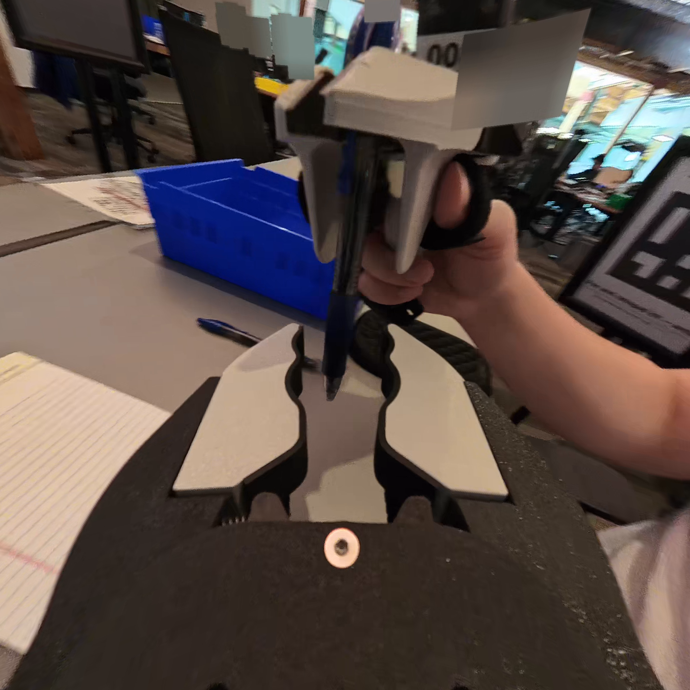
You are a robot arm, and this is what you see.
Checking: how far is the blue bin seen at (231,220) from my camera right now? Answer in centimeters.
Roughly 32 centimeters from the viewpoint.
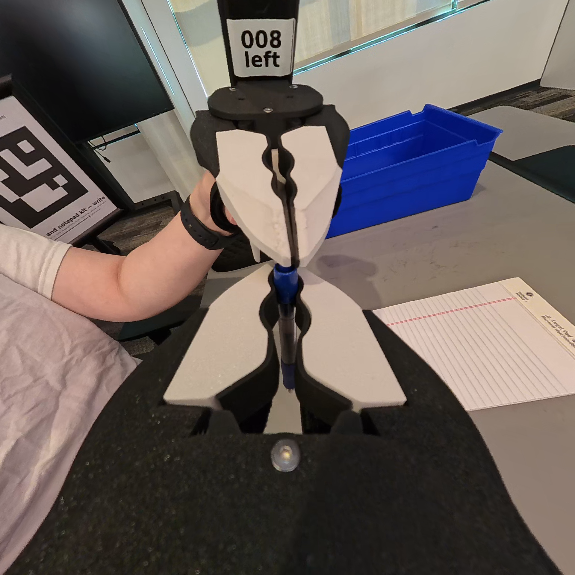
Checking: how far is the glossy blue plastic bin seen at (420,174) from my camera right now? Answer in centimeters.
Roughly 36 centimeters from the viewpoint.
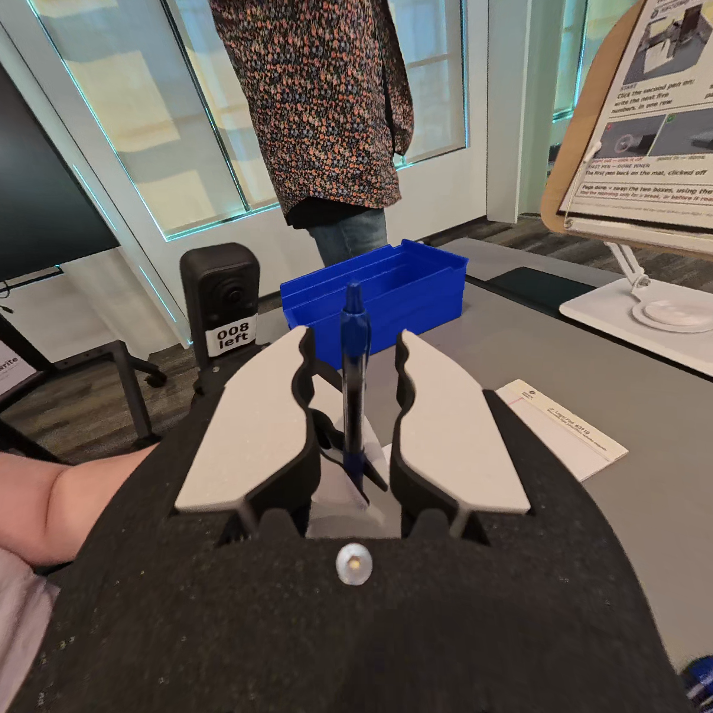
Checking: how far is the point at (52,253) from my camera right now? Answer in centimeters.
Roughly 123 centimeters from the viewpoint.
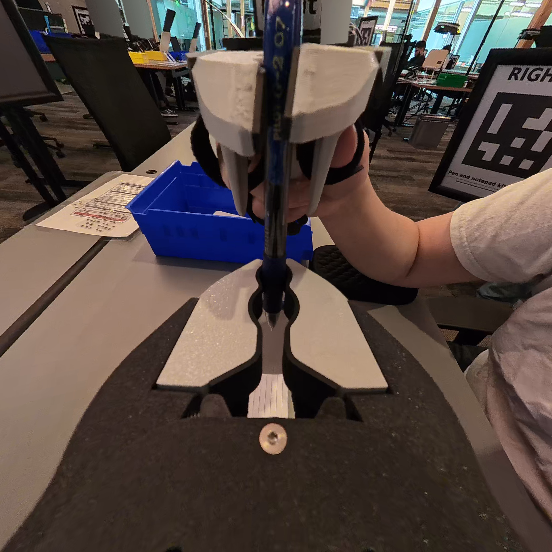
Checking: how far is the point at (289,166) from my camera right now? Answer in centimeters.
Roughly 8 centimeters from the viewpoint.
